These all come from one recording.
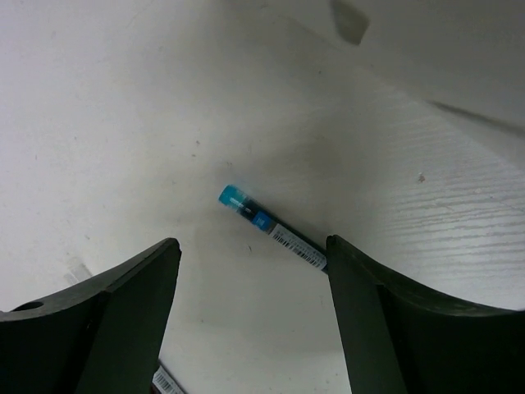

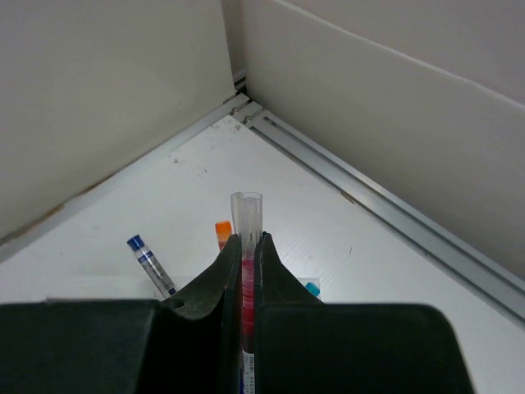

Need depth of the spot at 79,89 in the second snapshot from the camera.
0.362 meters, roughly.

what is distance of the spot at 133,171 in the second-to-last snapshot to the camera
0.167 meters.

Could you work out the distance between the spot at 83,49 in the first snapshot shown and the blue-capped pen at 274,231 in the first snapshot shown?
0.125 meters or so.

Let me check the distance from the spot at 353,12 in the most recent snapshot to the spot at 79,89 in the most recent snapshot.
My estimate is 0.309 meters.

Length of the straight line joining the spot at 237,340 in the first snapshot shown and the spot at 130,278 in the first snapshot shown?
Around 0.115 meters.

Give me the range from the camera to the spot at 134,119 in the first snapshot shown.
About 0.157 meters.

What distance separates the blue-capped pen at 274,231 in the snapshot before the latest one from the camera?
I'd say 0.152 meters.

